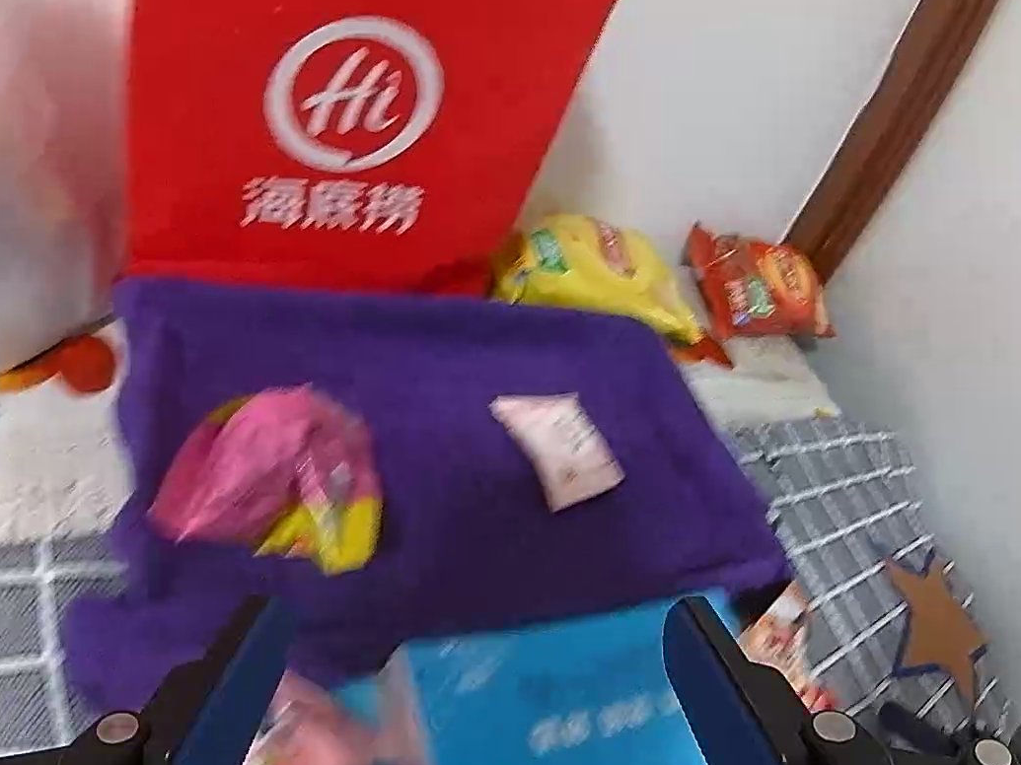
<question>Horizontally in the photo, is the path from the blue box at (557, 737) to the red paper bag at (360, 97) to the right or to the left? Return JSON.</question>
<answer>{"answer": "left"}</answer>
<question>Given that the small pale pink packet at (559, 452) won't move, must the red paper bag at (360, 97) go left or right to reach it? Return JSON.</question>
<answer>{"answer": "right"}</answer>
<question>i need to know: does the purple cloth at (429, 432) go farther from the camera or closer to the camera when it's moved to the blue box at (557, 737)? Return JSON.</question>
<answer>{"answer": "closer"}</answer>
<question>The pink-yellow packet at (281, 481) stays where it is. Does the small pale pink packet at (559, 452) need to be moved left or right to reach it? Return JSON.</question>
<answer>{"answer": "left"}</answer>
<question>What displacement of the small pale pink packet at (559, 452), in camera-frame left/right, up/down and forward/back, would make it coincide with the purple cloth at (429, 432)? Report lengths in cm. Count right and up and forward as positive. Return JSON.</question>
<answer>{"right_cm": -7.3, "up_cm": 1.1, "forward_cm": -0.2}</answer>
